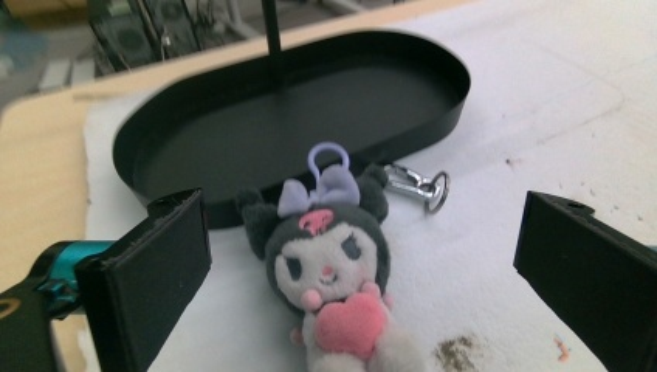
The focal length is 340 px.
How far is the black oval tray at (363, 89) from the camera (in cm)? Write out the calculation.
True size ~ 30.1 cm
Opposite edges: (128, 185), (449, 54)
Apparent size = sqrt((449 - 128)**2 + (185 - 54)**2) = 347 px
Depth = focal length * true size / apparent size = 340 * 30.1 / 347 = 29.5 cm
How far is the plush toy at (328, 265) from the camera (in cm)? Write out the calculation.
True size ~ 5.9 cm
Opposite edges: (269, 277), (388, 254)
Apparent size = sqrt((388 - 269)**2 + (277 - 254)**2) = 121 px
Depth = focal length * true size / apparent size = 340 * 5.9 / 121 = 16.6 cm
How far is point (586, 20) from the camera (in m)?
0.415
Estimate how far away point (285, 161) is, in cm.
26.6
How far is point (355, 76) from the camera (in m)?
0.340
